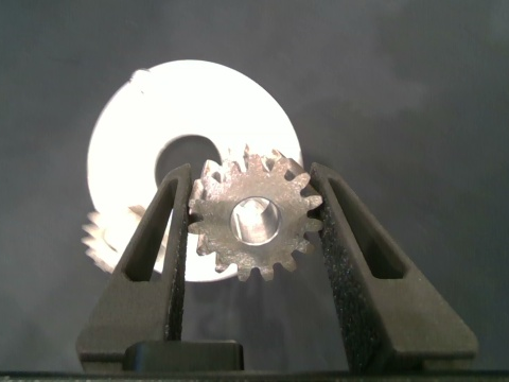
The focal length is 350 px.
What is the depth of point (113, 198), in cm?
23.6
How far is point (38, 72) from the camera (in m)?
0.249
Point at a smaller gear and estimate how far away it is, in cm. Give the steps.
Position in the image: (252, 225)
Edge pixels: (254, 268), (258, 155)
Apparent size = sqrt((258 - 254)^2 + (268 - 155)^2) = 113 px
Actual size: about 3.6 cm
Depth = focal length * actual size / apparent size = 350 * 3.6 / 113 = 11.2 cm
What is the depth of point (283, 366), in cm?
22.4
